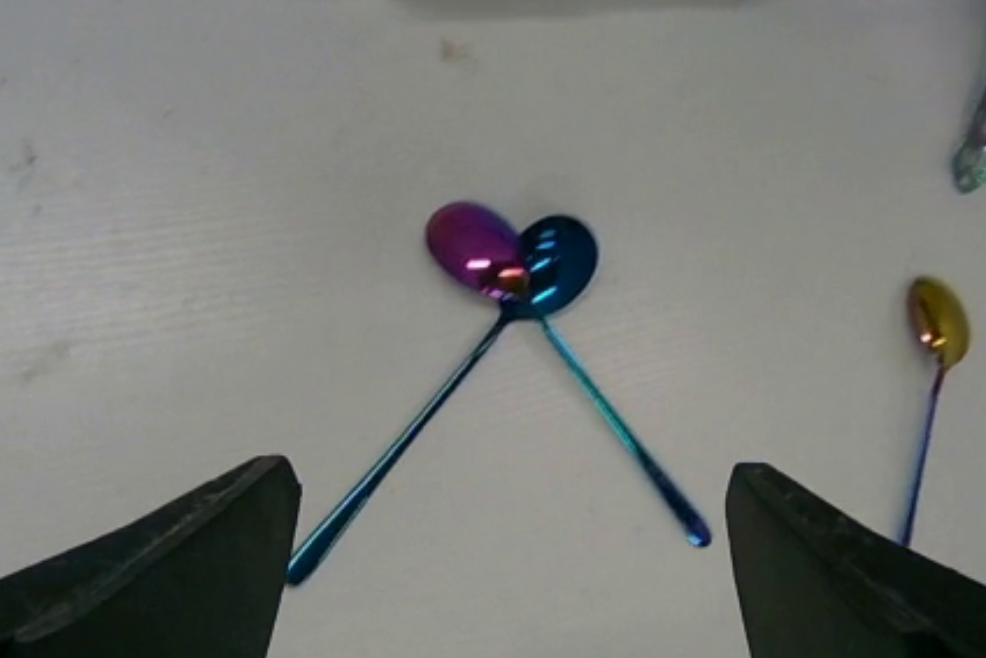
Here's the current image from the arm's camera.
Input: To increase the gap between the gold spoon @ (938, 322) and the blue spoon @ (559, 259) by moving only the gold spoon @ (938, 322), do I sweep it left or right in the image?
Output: right
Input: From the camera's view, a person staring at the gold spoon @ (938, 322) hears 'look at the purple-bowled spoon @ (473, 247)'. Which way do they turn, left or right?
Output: left
